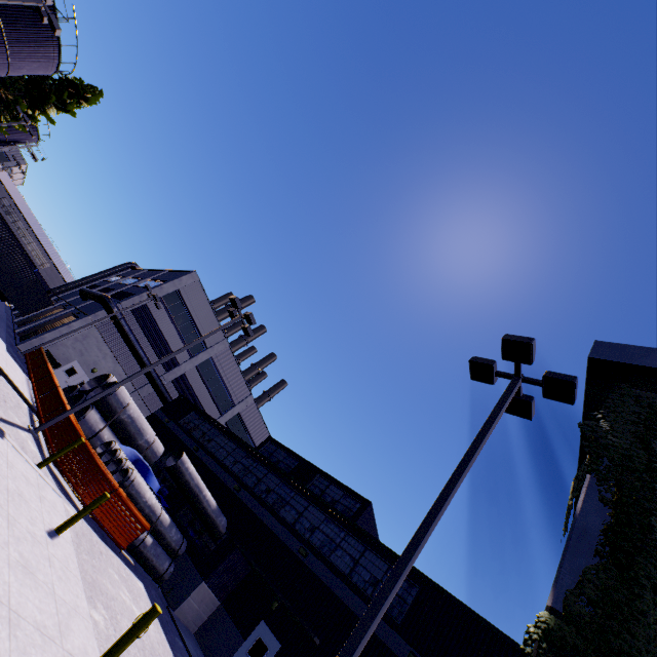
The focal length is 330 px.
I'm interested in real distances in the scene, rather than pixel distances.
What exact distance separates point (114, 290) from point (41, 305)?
787cm

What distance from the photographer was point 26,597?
514cm

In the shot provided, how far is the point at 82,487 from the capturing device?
524 inches

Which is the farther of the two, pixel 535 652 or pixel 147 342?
pixel 147 342

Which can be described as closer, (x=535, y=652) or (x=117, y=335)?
(x=535, y=652)

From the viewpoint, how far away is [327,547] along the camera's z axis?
1538cm

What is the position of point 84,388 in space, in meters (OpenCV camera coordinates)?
(-15.71, 3.87, 21.17)

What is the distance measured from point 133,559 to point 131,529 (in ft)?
8.65

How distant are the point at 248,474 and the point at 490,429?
17.3 meters

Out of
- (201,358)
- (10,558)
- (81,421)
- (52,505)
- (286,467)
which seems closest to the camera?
(10,558)

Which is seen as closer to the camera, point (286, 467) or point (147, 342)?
point (286, 467)

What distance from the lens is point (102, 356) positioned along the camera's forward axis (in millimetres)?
29031

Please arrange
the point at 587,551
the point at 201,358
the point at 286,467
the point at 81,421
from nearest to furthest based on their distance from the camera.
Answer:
the point at 587,551
the point at 81,421
the point at 286,467
the point at 201,358

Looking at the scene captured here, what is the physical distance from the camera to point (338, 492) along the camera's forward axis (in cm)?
2133

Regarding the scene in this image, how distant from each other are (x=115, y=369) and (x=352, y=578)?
2678 cm

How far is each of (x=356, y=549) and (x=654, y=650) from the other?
1323 centimetres

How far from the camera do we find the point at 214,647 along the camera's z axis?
14695 mm

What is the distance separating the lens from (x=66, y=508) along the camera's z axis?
34.4 ft

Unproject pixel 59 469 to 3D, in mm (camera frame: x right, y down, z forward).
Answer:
(-9882, 5176, 12047)

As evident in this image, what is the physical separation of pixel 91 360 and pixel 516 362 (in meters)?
32.5

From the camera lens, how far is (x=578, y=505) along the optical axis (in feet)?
17.4

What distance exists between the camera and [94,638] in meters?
6.33

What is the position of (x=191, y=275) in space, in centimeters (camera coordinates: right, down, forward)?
(-1386, -535, 3322)
